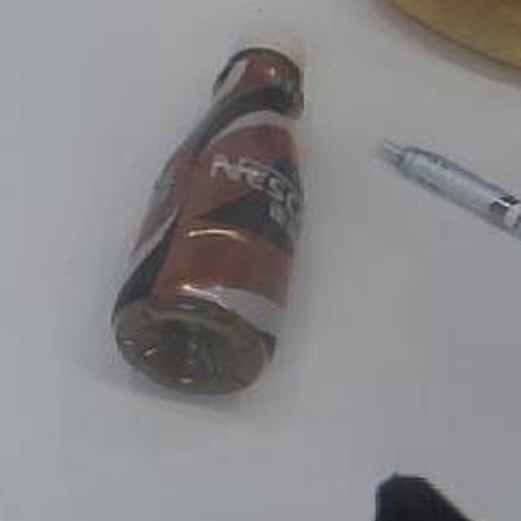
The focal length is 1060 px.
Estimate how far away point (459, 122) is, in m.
0.474
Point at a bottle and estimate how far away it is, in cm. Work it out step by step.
Location: (213, 235)
Opposite edges: (151, 195), (296, 240)
Apparent size = √((296 − 151)² + (240 − 195)²) = 152 px
Real size ≈ 5.5 cm
Depth = focal length × real size ÷ apparent size = 1060 × 5.5 ÷ 152 = 38.4 cm
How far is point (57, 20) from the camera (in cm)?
51.4
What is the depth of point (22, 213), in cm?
44.3
